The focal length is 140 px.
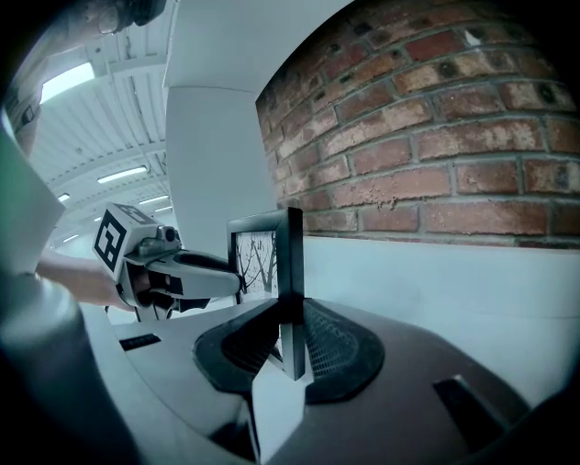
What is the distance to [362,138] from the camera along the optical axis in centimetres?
22.1

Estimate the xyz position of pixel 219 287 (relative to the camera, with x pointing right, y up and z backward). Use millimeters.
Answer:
(-75, -59, -134)

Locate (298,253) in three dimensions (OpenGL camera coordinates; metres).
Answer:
(0.007, -0.016, -0.107)

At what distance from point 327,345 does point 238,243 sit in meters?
0.12

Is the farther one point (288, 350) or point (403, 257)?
point (403, 257)

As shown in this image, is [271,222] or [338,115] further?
[338,115]

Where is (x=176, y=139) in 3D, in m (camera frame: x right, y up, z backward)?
(-0.235, 0.192, -0.206)

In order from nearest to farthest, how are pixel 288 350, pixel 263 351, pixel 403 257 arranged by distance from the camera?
1. pixel 263 351
2. pixel 288 350
3. pixel 403 257

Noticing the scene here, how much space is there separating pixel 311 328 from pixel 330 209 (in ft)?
0.95

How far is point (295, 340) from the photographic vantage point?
0.10 m

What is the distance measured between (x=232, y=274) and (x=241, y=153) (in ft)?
0.93

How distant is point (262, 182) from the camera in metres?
0.33

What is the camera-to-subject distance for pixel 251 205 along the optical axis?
31.8cm

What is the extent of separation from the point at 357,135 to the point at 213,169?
306 mm

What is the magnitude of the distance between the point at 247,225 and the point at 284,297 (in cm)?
7.5

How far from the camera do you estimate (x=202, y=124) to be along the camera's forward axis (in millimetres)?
233

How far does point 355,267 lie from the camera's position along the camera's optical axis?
222 mm

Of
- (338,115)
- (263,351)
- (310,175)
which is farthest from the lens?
(310,175)

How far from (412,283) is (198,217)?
373 mm

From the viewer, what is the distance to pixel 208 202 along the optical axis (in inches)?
10.23

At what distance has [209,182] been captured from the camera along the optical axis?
0.845 feet

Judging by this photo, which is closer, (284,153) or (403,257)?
(403,257)

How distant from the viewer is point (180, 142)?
0.694 ft
